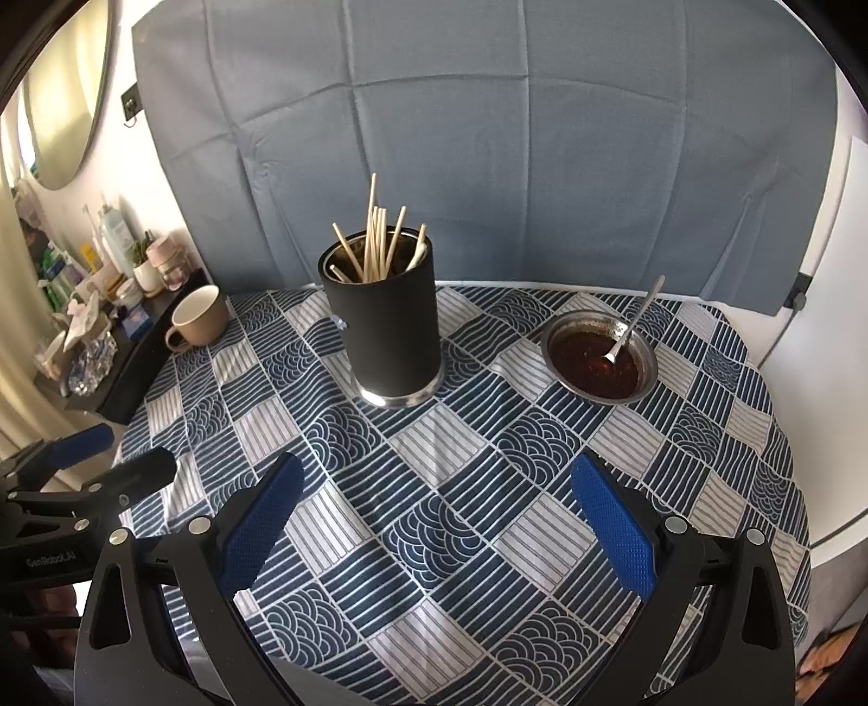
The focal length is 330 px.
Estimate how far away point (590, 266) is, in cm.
44.7
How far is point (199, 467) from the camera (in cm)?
32.4
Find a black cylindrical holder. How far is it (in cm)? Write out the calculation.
Pixel: (387, 320)
Opposite edges: (340, 332), (436, 309)
Apparent span = √((436 - 340)² + (332 - 309)²) = 99 px
Real span ≈ 9.5 cm
Depth = focal length · real span / apparent span = 330 · 9.5 / 99 = 31.7 cm
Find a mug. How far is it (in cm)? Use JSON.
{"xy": [200, 317], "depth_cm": 42.3}
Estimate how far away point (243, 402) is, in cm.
38.9
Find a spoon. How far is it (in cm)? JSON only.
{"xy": [610, 356], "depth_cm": 36.8}
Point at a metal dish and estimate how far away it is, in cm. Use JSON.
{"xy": [574, 322], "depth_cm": 39.5}
